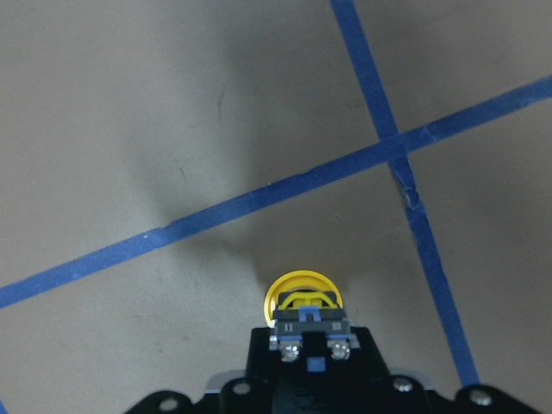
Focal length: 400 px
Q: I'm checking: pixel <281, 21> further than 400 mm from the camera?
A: no
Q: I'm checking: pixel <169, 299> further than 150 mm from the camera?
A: yes
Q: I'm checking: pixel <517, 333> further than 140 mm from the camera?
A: yes
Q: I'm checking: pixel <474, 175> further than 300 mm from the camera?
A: no
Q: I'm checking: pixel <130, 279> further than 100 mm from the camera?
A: yes
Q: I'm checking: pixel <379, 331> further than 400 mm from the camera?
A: no
